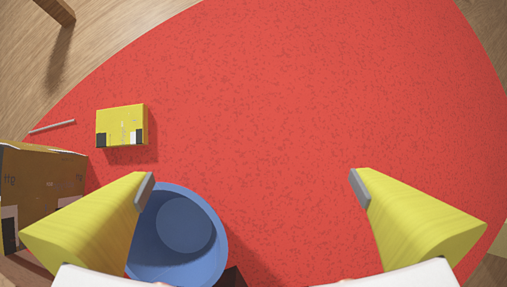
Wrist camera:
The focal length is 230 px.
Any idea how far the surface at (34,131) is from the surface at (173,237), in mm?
208 mm
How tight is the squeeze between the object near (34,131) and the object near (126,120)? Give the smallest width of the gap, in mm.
37 mm
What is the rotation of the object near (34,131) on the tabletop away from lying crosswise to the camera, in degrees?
8°
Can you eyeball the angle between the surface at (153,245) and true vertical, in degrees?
14°
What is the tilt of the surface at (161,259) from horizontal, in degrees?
76°
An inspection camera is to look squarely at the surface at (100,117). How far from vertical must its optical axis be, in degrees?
0°
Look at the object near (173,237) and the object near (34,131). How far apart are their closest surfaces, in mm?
124 mm
